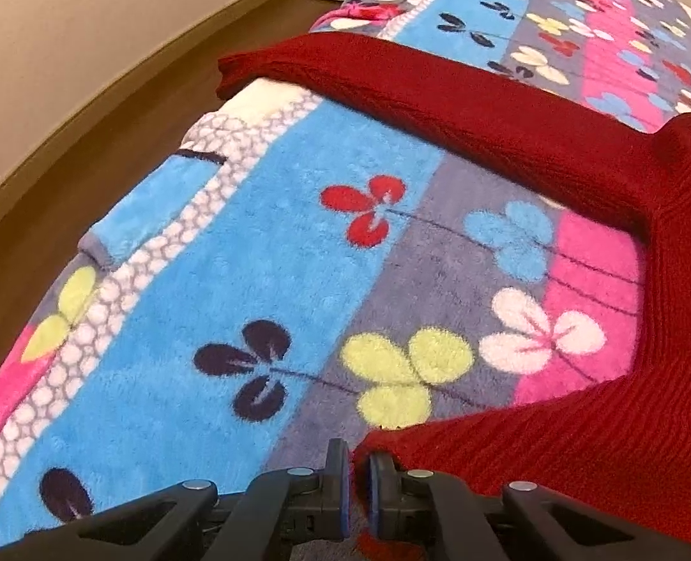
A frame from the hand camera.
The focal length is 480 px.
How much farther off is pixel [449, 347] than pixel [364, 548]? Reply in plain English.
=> The depth of pixel [449, 347] minus the depth of pixel [364, 548] comes out to 68 mm.
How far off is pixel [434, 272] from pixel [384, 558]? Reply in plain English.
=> The actual distance between pixel [384, 558] and pixel [434, 272] is close to 164 mm.
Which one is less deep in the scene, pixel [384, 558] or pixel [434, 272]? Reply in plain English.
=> Of pixel [434, 272] and pixel [384, 558], the one nearer the lens is pixel [384, 558].
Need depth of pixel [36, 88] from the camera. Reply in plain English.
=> Measured from the camera, pixel [36, 88] is 876 mm away.
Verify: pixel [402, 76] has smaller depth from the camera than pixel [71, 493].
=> no
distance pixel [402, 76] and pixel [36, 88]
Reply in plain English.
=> Pixel [402, 76] and pixel [36, 88] are 957 mm apart.
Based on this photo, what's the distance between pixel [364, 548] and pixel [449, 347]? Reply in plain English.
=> The segment joining pixel [364, 548] and pixel [449, 347] has a length of 116 mm.
